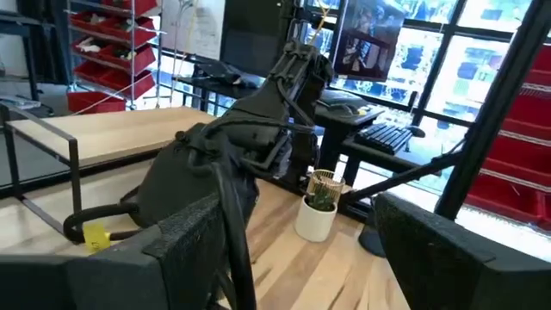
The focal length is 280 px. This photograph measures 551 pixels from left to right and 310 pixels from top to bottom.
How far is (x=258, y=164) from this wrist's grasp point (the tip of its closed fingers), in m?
0.152

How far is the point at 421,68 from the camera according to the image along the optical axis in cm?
287.3

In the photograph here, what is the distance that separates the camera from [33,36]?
3.073 meters

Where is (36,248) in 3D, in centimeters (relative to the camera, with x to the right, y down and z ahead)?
(-37.3, 14.0, 42.5)

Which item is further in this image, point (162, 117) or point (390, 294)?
point (162, 117)

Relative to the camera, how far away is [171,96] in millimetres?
3675

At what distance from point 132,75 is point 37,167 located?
10.974ft

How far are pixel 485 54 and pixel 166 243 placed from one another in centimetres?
335.7

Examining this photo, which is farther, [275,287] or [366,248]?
[366,248]

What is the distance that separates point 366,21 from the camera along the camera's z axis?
43.68 inches

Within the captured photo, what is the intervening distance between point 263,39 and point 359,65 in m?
2.302

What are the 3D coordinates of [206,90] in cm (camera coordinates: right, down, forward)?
(-70.2, -65.1, 271.5)

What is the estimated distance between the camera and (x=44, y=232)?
1.495 feet

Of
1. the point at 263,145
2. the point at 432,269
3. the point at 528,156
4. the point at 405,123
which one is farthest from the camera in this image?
the point at 405,123

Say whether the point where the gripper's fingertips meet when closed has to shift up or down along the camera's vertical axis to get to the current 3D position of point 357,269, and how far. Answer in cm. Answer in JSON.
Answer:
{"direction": "down", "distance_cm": 19.3}

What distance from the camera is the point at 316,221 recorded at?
564 mm

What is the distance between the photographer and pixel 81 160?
406mm

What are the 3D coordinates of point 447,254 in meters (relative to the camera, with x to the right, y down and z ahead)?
(0.039, 0.022, 0.063)

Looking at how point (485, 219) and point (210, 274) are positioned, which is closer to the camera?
point (210, 274)

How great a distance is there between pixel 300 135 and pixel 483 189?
218.0 centimetres

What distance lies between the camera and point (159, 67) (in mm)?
3564

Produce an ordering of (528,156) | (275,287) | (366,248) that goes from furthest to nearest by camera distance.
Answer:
(528,156) > (366,248) > (275,287)

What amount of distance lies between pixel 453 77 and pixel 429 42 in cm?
42.2

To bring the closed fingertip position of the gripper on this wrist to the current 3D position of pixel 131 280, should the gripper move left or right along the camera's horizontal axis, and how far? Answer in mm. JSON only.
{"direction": "left", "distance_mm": 35}

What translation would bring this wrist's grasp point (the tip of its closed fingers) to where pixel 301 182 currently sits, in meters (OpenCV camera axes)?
(0.055, 0.048, 0.658)

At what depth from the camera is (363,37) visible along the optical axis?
1.140 m

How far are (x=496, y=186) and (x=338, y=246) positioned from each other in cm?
221.7
